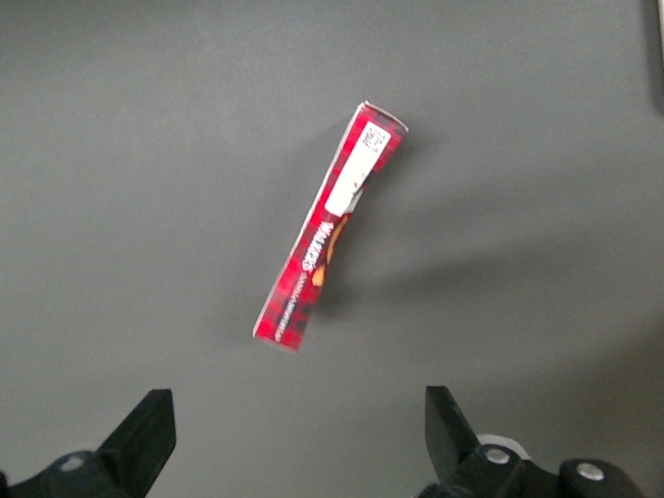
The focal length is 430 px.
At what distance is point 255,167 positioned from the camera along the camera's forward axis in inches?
17.17

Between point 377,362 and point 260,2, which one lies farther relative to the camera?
point 377,362

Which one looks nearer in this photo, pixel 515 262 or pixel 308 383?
pixel 515 262

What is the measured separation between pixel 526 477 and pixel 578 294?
1.379 feet

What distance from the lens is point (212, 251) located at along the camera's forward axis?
0.46m

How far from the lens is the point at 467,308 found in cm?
46.6

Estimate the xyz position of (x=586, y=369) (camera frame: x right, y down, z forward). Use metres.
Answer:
(0.284, 0.134, 0.480)

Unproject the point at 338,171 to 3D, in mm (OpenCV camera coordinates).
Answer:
(5, -59, 327)

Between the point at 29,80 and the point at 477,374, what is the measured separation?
55.8 centimetres

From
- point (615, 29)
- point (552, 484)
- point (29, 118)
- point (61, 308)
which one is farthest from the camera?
point (61, 308)

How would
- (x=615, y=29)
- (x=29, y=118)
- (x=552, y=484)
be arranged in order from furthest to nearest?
(x=29, y=118), (x=615, y=29), (x=552, y=484)

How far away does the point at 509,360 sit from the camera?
0.48 m

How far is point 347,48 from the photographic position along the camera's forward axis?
40.7 centimetres

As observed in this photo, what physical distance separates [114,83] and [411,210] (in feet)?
1.05

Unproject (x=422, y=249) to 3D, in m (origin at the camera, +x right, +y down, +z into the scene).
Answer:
(0.095, 0.000, 0.452)

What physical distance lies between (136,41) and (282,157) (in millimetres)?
175

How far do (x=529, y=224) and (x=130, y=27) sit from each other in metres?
0.44

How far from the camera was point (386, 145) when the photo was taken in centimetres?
31.7

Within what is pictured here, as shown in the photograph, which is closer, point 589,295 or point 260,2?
point 260,2

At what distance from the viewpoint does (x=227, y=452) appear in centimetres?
52.1

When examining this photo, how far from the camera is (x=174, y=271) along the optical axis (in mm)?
465

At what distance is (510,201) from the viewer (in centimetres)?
43.7

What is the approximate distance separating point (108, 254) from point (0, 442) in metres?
0.29
